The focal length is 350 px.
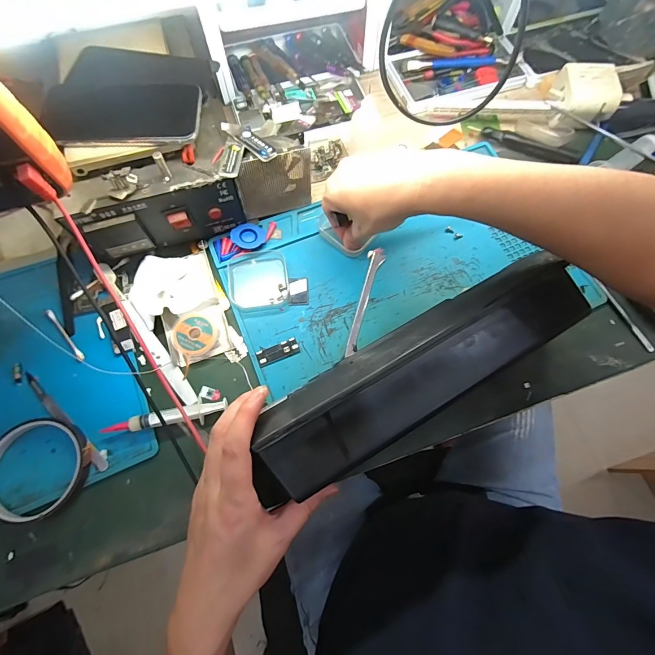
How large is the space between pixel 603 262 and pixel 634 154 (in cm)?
30.1

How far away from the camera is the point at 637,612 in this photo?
0.195 m

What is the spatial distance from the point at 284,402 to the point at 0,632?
116.0cm

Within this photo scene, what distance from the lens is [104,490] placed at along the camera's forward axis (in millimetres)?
317

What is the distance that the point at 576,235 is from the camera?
243 millimetres

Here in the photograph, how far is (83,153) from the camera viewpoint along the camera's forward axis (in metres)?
0.318

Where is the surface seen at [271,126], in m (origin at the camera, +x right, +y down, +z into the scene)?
(-0.074, -0.268, 0.468)

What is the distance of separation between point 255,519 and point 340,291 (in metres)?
0.234

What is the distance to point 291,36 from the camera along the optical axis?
0.519 m

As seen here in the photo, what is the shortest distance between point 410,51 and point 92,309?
1.827 ft

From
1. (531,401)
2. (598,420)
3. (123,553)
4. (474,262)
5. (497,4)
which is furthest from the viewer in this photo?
(598,420)

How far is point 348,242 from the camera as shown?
1.274ft

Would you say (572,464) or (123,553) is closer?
(123,553)

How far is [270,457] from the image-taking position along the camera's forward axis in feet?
0.854

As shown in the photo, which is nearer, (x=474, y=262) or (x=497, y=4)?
(x=474, y=262)

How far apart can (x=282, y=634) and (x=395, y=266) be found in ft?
2.033

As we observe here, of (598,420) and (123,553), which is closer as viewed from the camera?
(123,553)

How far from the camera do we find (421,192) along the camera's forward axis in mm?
274

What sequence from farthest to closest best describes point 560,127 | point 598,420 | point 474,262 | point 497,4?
point 598,420
point 497,4
point 560,127
point 474,262

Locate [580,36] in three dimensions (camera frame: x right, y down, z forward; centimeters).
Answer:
(38.5, -44.3, 53.4)

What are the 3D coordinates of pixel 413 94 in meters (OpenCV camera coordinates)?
(0.120, -0.327, 0.492)

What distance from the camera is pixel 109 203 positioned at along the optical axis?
1.074 feet

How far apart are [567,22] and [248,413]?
726mm
